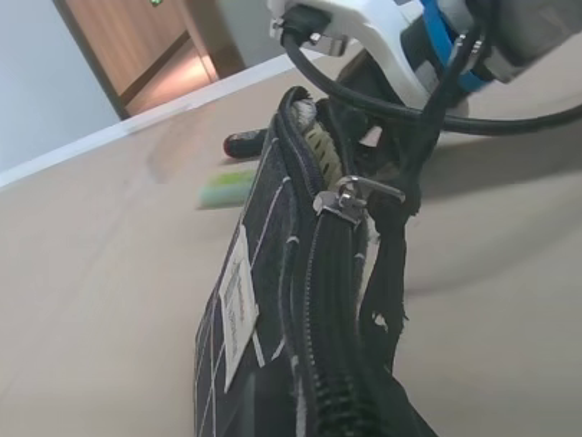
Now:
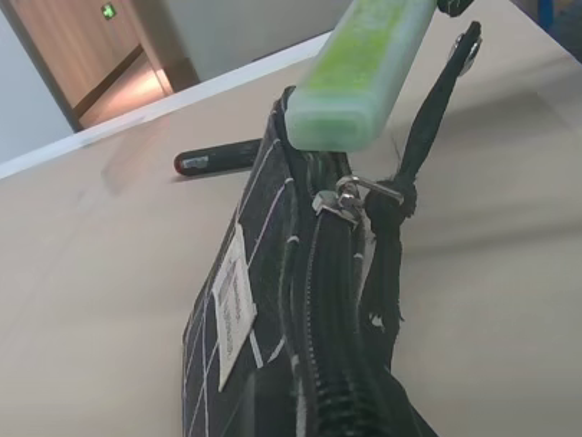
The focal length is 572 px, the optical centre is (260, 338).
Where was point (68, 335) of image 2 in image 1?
[109, 324]
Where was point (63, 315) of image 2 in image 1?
[105, 304]
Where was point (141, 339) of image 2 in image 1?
[179, 330]
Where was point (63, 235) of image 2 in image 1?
[107, 223]
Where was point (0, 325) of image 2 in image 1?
[45, 312]
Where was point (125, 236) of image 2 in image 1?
[167, 225]
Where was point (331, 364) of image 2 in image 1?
on the gripper
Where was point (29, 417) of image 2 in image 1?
[70, 404]
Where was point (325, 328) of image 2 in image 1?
on the gripper
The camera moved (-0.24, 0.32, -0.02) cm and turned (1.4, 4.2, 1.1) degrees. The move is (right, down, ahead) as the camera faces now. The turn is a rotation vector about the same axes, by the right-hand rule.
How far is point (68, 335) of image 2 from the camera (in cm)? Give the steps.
Same point in image 1: (109, 324)
Lens distortion: small
Corrected for the turn = (109, 324) rotated by (-1.4, -4.2, -1.1) degrees = (63, 341)
Shift in y = 341 - 335 = 6 px, too small to triangulate
Depth ≈ 33.3 cm
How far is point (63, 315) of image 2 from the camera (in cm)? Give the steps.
Same point in image 1: (105, 304)
Lens distortion: small
Corrected for the turn = (105, 304) rotated by (-1.4, -4.2, -1.1) degrees = (59, 321)
Shift in y = 321 - 315 = 6 px, too small to triangulate
Depth ≈ 35.5 cm
